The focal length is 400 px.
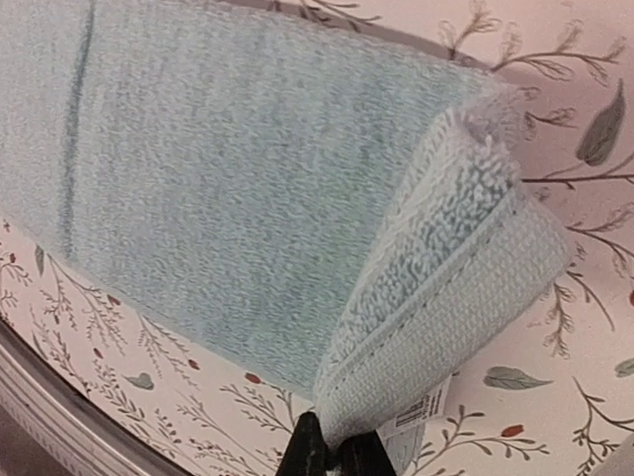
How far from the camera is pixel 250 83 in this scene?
14.9 cm

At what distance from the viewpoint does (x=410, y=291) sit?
0.075 m

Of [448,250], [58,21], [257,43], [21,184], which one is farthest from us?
[21,184]

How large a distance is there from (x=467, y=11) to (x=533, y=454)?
20.3cm

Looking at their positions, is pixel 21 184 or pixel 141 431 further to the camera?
pixel 141 431

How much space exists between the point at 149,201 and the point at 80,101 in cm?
7.1

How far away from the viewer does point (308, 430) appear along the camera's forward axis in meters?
0.083

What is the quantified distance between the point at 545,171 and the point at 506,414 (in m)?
0.111

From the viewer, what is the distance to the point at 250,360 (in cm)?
18.9

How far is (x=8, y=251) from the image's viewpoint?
9.45 inches

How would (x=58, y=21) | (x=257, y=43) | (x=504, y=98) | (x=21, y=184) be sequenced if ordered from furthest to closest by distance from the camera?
1. (x=21, y=184)
2. (x=58, y=21)
3. (x=257, y=43)
4. (x=504, y=98)

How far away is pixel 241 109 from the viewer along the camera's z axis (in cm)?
15.3

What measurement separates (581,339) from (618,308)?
0.020 meters

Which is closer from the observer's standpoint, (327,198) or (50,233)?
(327,198)

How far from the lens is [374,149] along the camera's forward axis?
5.53 inches

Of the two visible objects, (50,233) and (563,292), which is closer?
(563,292)

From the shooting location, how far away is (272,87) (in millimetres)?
147

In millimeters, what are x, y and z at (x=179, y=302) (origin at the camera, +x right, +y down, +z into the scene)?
(-70, 33, 192)

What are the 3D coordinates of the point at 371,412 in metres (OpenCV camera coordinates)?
(0.012, 0.039, 0.083)

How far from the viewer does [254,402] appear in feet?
0.651

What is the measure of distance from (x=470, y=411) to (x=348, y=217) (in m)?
0.106

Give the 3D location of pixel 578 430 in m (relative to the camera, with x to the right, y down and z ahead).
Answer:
(0.126, 0.095, 0.149)

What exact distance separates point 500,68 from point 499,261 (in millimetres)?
87
